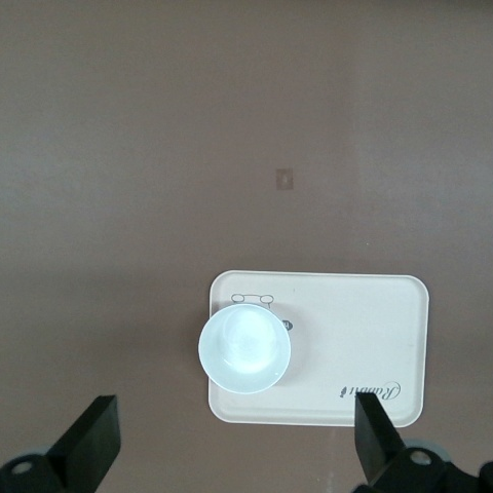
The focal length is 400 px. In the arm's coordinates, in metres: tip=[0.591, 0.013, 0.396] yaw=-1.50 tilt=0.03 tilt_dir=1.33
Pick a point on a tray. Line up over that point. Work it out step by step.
Tray: at (357, 326)
Going straight down, the gripper lands at: (266, 273)
Error right in the picture: about 0.129 m
Error up in the picture: about -0.077 m
Picture right, in the arm's axes = (cos(yaw), sin(yaw)) = (cos(-1.50), sin(-1.50)) = (0.071, -0.997)
Picture up, in the arm's axes = (-sin(yaw), cos(yaw)) = (0.997, 0.071)
Move = error right * picture right + error up * picture up = 0.129 * (0.071, -0.997) + (-0.077) * (0.997, 0.071) = (-0.068, -0.134) m
New position = tip + move = (0.591, 0.013) + (-0.068, -0.134) = (0.523, -0.121) m
Length of the move = sqrt((-0.068)^2 + (-0.134)^2) = 0.150 m
Lined up to begin with (within 0.02 m)? 0.150 >= 0.02, so no
